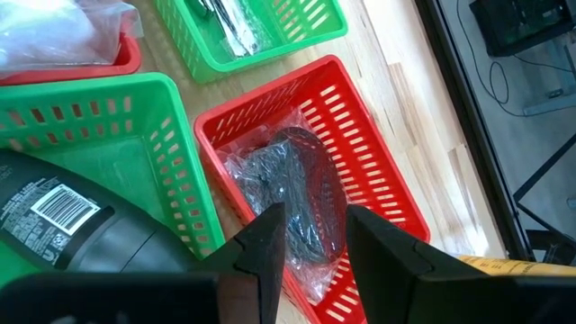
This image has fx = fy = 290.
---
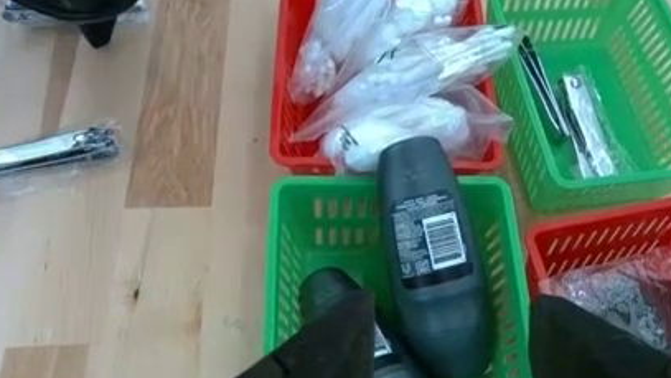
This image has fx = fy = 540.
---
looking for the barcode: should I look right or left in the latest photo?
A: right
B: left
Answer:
A
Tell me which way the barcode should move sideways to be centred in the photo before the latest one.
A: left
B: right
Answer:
B
